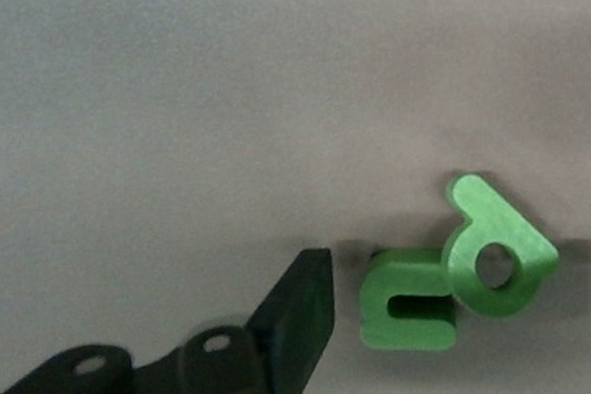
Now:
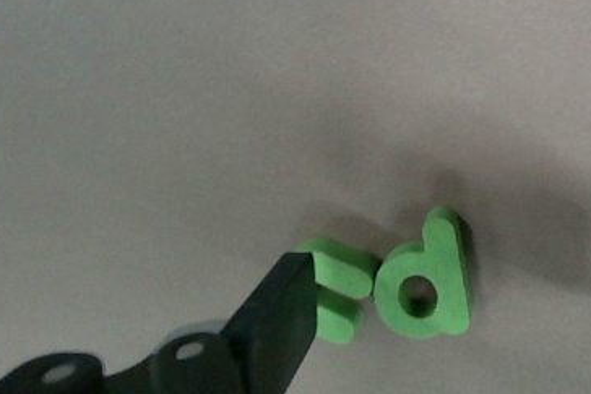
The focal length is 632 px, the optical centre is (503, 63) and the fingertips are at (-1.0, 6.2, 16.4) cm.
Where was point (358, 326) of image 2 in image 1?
[457, 325]
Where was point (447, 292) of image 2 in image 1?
[524, 245]
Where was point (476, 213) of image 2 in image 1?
[496, 156]
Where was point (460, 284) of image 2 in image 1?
[529, 229]
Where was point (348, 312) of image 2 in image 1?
[445, 314]
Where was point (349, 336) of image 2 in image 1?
[452, 338]
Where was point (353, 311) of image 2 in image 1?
[449, 312]
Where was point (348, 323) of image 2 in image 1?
[447, 325]
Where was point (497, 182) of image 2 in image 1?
[501, 115]
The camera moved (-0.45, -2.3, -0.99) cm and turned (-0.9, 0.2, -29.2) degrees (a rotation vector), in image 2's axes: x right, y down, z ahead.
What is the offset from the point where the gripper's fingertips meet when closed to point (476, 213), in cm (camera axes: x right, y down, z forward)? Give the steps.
In image 1: (496, 156)
Lens distortion: small
Corrected for the turn = (496, 156) rotated by (0.9, -0.2, 29.2) degrees = (452, 131)
Parallax in y = 131 − 213 = -82 px
Pixels from centre = 131 − 63 = 68 px
Depth = (focal length × move down − pixels from centre × move ahead) ÷ parallax = (632 × (-2.3) − 68 × (-0.99)) ÷ (-82) = (-1453.6 − (-67.32)) ÷ (-82) = -1386.28 ÷ (-82) = 16.9 cm
Right of the camera = (x − centre x) × depth ÷ focal length = (476 − 503) × 16.9 ÷ 632 = -0.7 cm
Down from the camera = (y − centre y) × depth ÷ focal length = (213 − 63) × 16.9 ÷ 632 = 4.0 cm
From the fingertips = (right, down, depth) − fingertips = (-0.7, 4.0, 16.9) − (-1.0, 6.2, 16.4) = (0.3, -2.2, 0.5) cm
Is that point where the fingertips would close? no
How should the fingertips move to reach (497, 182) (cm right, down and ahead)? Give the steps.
In image 1: (501, 115)
Lens distortion: small
Corrected for the turn = (501, 115) rotated by (0.9, -0.2, 29.2) degrees = (476, 97)
Parallax in y = 97 − 182 = -85 px
Pixels from centre = 97 − 63 = 34 px
Depth = (focal length × move down − pixels from centre × move ahead) ÷ parallax = (632 × (-2.3) − 34 × (-0.99)) ÷ (-85) = (-1453.6 − (-33.66)) ÷ (-85) = -1419.94 ÷ (-85) = 16.7 cm
Right of the camera = (x − centre x) × depth ÷ focal length = (497 − 503) × 16.7 ÷ 632 = -0.2 cm
Down from the camera = (y − centre y) × depth ÷ focal length = (182 − 63) × 16.7 ÷ 632 = 3.1 cm
From the fingertips = (right, down, depth) − fingertips = (-0.2, 3.1, 16.7) − (-1.0, 6.2, 16.4) = (0.8, -3.1, 0.3) cm
Is that point where the fingertips would close? no
